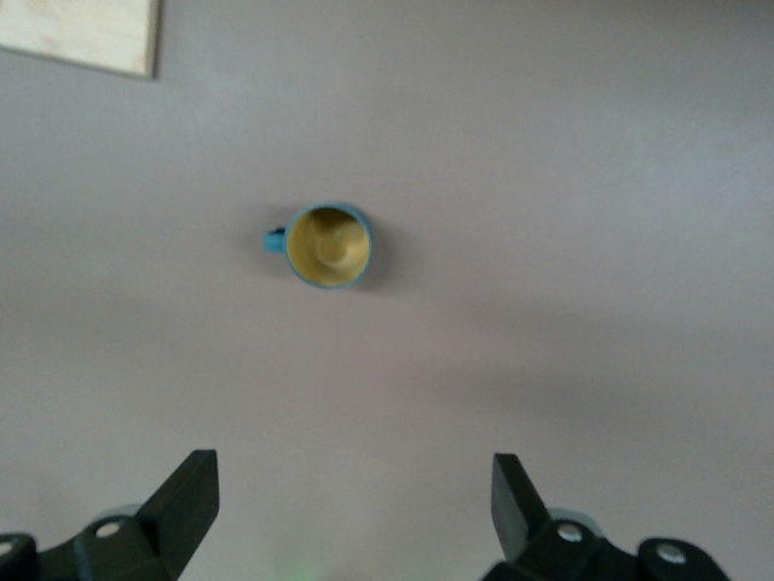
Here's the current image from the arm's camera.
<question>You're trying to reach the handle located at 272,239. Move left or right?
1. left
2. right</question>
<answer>1.</answer>
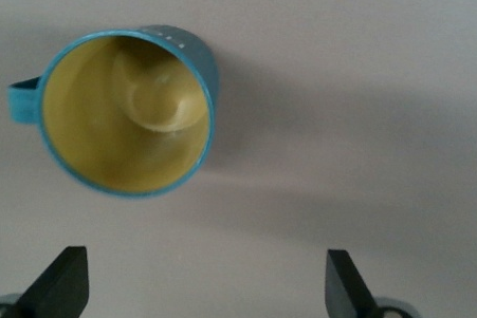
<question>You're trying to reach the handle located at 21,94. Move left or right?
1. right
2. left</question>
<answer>2.</answer>
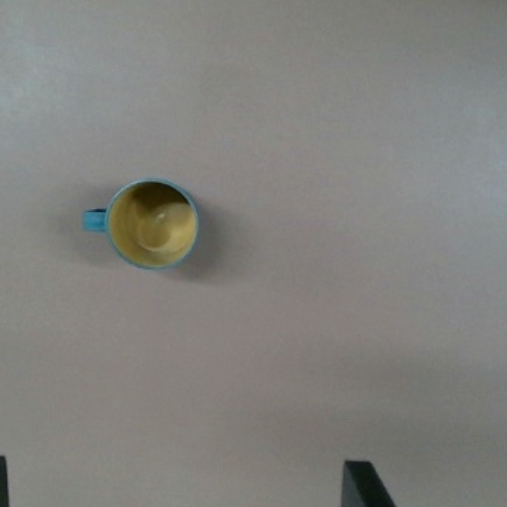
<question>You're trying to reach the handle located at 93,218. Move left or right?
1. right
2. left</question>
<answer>2.</answer>
